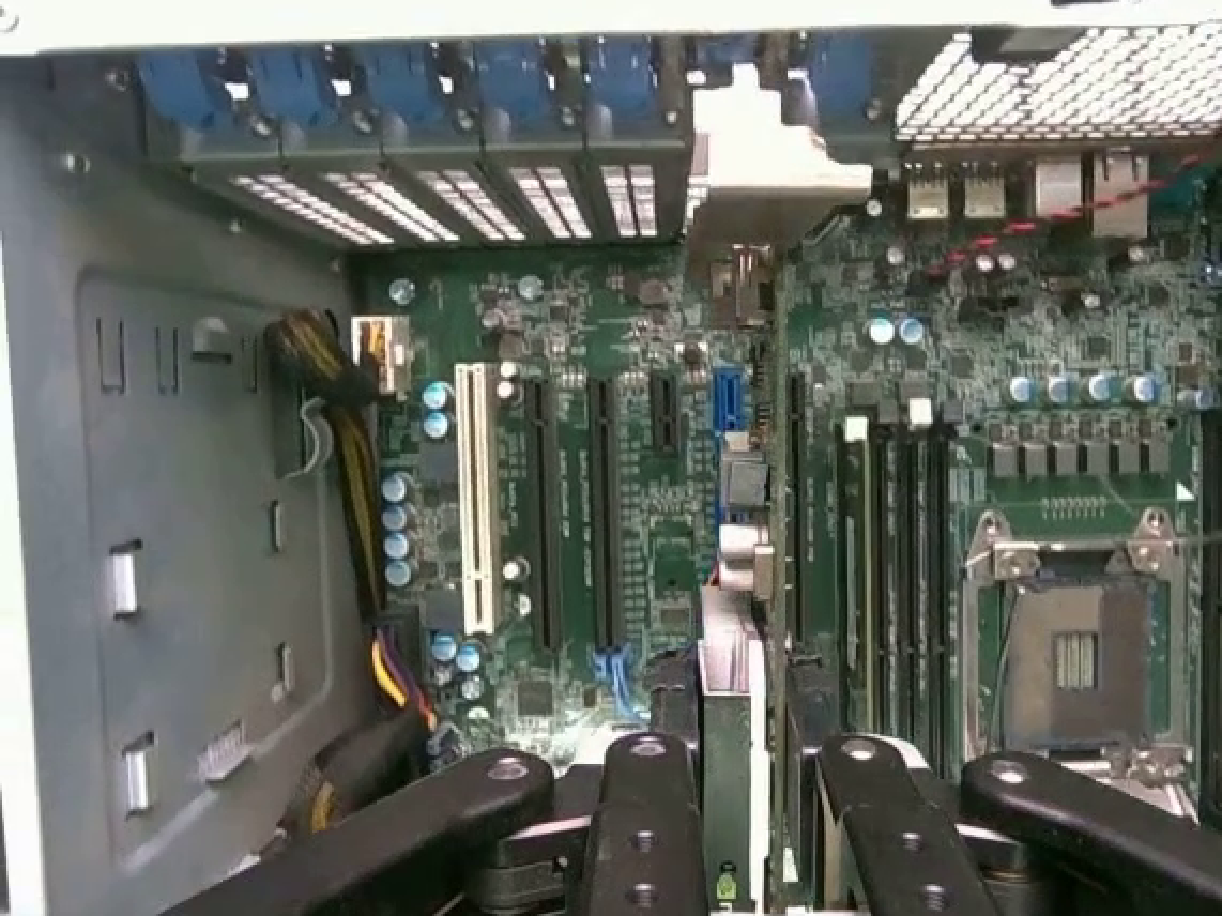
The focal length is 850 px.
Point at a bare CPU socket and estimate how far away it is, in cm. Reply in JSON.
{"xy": [1071, 653], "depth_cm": 28.1}
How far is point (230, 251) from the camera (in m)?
0.200
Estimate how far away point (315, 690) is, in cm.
24.2
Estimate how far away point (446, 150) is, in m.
0.167
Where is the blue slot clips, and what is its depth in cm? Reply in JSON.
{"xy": [429, 88], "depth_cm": 15.5}
